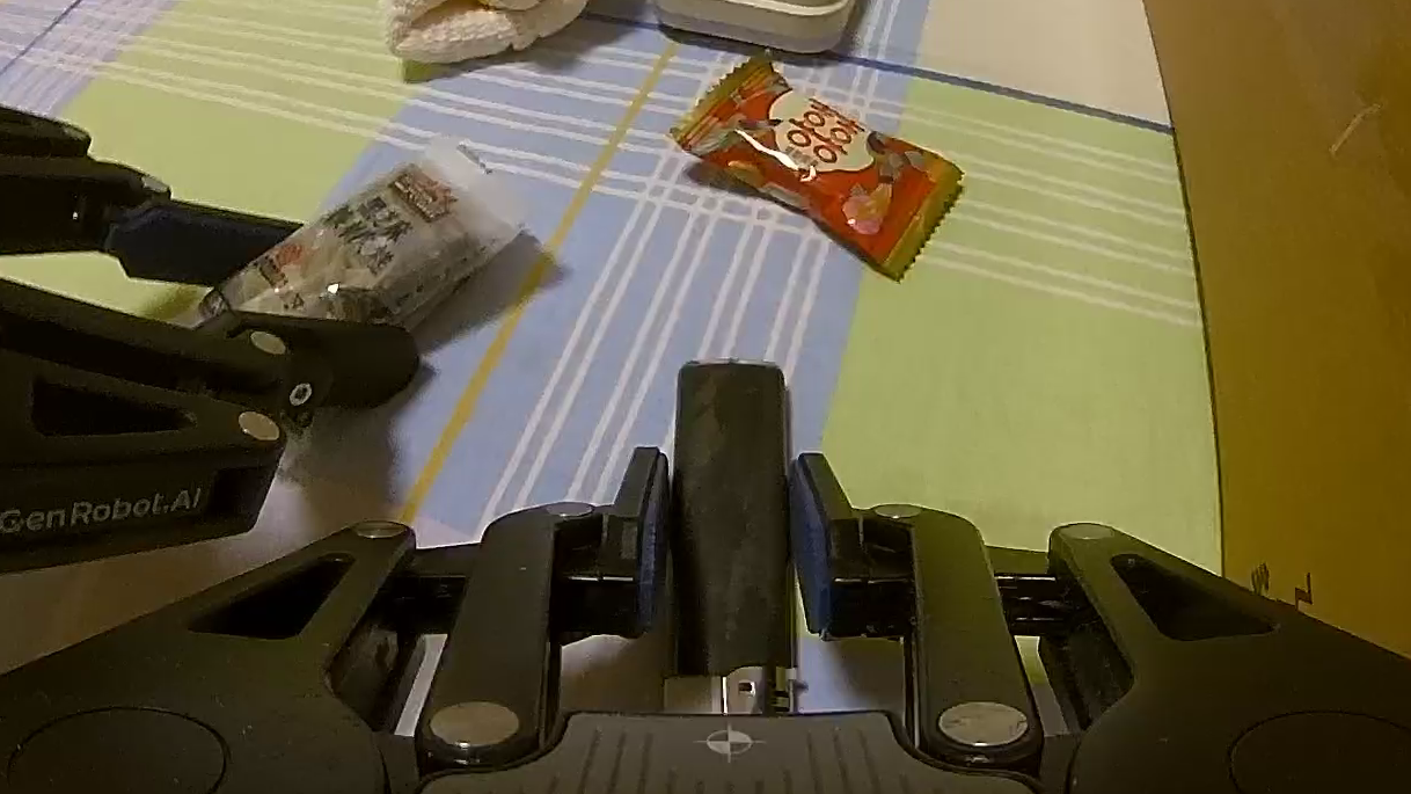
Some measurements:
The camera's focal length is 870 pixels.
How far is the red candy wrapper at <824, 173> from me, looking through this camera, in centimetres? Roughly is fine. 21 centimetres.
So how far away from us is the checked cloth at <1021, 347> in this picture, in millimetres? 197 millimetres.
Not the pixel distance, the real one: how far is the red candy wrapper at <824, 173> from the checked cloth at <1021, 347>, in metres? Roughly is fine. 0.06 metres.
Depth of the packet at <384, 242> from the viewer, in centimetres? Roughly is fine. 19 centimetres.
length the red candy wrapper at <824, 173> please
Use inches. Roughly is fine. 3 inches.
